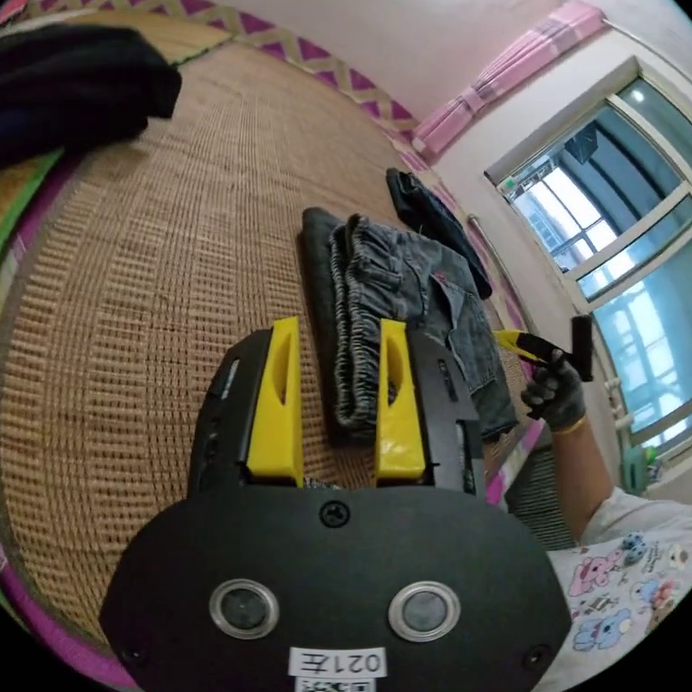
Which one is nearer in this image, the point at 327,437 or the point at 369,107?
the point at 327,437

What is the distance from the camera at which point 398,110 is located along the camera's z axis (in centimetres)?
133.8

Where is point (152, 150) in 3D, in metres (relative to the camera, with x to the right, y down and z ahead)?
(-0.206, -0.198, 0.169)

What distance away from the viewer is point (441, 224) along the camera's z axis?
19.11 inches

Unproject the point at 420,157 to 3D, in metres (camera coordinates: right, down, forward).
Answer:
(0.550, -1.346, 1.478)

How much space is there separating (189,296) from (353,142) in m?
0.693

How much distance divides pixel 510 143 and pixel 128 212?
1.885 m

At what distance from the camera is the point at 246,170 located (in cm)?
25.1

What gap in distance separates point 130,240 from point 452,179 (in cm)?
183.5

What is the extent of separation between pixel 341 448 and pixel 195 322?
143 millimetres

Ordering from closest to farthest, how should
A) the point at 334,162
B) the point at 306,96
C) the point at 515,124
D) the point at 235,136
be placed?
the point at 235,136
the point at 334,162
the point at 306,96
the point at 515,124

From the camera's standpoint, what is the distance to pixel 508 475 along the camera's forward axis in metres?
0.374

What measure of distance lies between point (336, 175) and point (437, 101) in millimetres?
1854

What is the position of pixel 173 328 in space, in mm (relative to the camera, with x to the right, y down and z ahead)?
(-114, -9, 146)

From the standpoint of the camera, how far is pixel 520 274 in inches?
43.73

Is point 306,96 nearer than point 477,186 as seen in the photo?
Yes

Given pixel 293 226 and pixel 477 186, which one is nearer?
pixel 293 226

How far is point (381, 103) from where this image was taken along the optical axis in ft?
4.197

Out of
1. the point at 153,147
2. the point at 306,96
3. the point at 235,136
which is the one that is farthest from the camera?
the point at 306,96

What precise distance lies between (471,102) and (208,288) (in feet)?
6.632

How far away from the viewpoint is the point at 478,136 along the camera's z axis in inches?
47.31

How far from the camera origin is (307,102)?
55.1cm

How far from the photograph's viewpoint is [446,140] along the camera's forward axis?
53.00 inches
